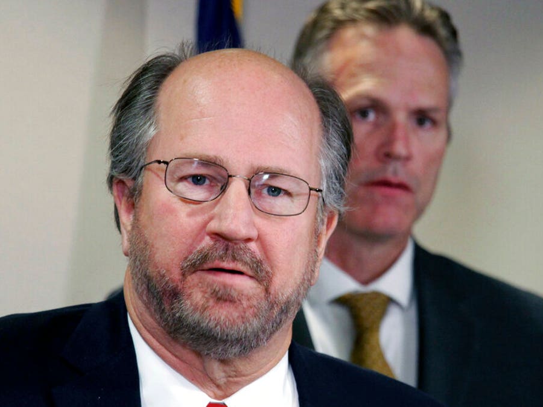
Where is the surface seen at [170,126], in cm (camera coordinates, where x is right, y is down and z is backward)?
(-21, -16, -197)

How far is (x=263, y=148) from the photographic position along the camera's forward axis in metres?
1.90

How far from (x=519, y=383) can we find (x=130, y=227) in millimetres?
1438

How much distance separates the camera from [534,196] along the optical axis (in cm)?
377

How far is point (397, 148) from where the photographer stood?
2.92 m

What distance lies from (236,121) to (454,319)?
1292mm

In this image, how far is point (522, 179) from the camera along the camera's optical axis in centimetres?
379

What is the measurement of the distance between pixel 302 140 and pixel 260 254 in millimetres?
296

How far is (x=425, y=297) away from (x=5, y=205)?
131cm

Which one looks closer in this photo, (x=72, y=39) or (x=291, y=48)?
(x=72, y=39)

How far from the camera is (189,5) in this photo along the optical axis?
3513 mm

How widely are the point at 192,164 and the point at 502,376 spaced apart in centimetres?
143

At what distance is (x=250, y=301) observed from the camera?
6.05 feet

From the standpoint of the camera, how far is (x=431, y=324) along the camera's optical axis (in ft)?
9.42

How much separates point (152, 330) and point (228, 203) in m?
0.33

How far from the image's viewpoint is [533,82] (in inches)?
149

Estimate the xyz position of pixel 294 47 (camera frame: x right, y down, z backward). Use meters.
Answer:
(0.09, -0.60, -3.68)

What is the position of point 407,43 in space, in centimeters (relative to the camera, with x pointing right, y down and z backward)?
(44, -51, -309)

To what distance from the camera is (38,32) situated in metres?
2.99

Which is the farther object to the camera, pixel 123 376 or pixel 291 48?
pixel 291 48

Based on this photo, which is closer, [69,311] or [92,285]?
[69,311]

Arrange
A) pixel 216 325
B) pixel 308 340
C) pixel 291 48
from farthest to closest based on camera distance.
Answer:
pixel 291 48 > pixel 308 340 > pixel 216 325

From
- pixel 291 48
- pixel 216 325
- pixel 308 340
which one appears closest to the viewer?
pixel 216 325
